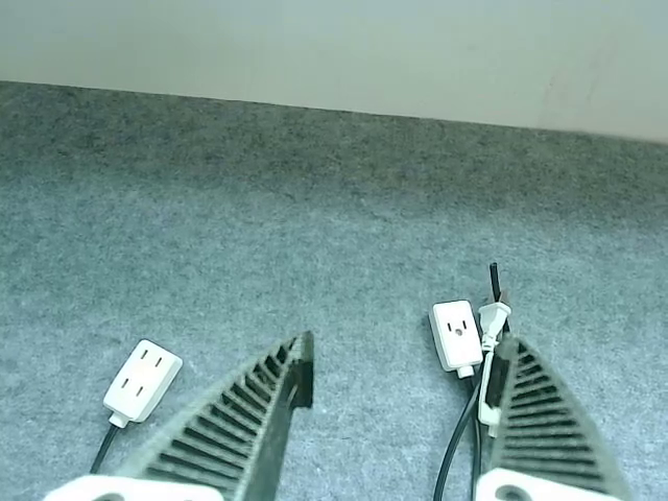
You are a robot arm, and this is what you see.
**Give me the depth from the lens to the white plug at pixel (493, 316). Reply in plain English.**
The white plug at pixel (493, 316) sits about 36 cm away.

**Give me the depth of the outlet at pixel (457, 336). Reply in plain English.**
The outlet at pixel (457, 336) sits about 35 cm away.

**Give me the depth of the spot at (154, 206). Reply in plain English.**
The spot at (154, 206) sits about 40 cm away.

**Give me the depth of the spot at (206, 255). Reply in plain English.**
The spot at (206, 255) sits about 38 cm away.

